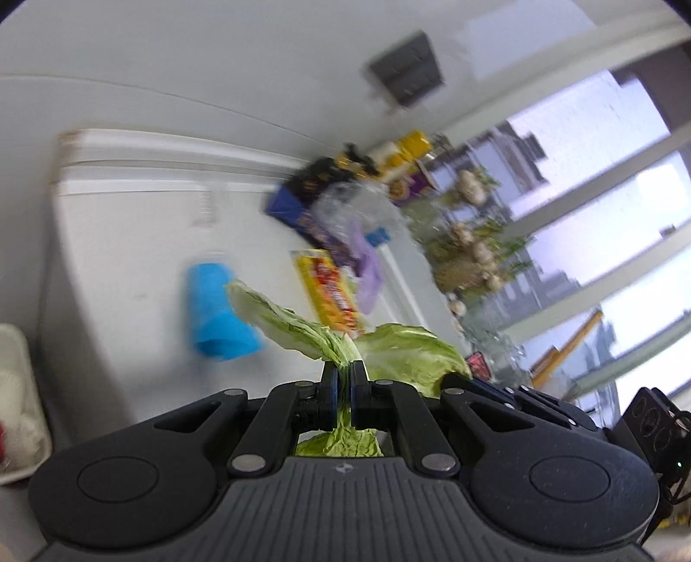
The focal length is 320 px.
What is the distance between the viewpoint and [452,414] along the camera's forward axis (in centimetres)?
8.3

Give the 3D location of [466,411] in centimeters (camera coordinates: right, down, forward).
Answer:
(3.4, 3.2, 8.0)

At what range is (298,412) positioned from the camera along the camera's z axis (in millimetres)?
92

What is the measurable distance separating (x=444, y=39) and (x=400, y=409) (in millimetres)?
447

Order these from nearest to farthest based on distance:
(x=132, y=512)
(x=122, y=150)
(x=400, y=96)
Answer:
(x=132, y=512), (x=122, y=150), (x=400, y=96)

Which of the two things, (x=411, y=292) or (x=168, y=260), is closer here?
(x=168, y=260)

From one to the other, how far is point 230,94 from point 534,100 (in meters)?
0.67

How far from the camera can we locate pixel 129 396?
0.654 feet

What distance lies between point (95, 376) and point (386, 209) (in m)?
0.55

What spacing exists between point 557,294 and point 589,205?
0.769 ft

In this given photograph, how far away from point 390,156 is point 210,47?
38.1cm

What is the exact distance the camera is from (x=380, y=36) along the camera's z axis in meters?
0.27

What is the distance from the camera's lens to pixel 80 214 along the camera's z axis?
208 millimetres

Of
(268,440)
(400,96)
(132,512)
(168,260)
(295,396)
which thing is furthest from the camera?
(400,96)

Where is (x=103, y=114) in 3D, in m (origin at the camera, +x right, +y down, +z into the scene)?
(-0.205, -0.153, 0.177)

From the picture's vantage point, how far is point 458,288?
65.1 centimetres

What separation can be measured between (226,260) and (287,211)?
0.15 m

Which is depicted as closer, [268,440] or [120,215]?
[268,440]

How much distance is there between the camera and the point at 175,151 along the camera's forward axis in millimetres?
276

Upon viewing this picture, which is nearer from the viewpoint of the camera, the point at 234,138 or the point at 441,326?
the point at 234,138

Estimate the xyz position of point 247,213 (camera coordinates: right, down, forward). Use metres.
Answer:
(-0.134, -0.113, 0.416)

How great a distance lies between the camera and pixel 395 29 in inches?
10.28

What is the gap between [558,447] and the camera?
5.7cm
